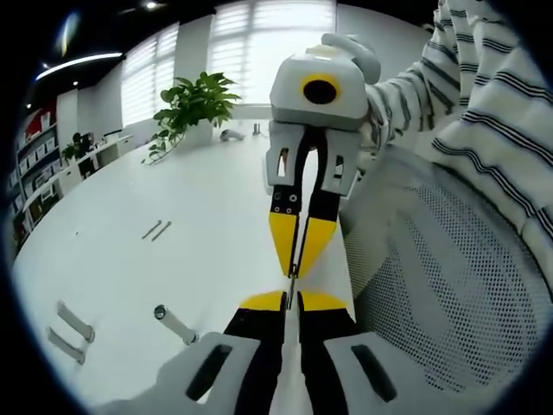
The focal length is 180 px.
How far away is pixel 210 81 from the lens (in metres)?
0.602

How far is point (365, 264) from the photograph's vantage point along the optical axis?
0.253 m

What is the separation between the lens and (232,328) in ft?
0.209

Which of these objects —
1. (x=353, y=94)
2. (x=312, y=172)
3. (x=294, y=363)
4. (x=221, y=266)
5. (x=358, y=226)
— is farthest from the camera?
(x=312, y=172)

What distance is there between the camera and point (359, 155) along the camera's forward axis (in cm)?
14.1

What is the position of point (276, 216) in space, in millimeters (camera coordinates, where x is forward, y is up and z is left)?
(130, -4, 8)

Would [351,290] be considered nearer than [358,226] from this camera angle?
Yes

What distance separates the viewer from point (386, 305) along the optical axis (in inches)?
7.01

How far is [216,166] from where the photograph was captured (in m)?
0.515

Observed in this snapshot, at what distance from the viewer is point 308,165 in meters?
0.547

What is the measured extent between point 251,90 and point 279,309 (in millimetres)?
2536

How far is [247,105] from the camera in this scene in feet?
6.700

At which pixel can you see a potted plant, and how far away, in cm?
(194, 98), 59.5 cm

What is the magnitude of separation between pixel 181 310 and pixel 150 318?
0.141ft

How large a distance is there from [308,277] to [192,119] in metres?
0.748

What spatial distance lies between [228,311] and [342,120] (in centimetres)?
21.0

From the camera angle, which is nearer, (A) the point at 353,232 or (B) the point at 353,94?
(B) the point at 353,94

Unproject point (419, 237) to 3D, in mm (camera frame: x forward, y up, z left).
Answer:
(183, -32, -163)
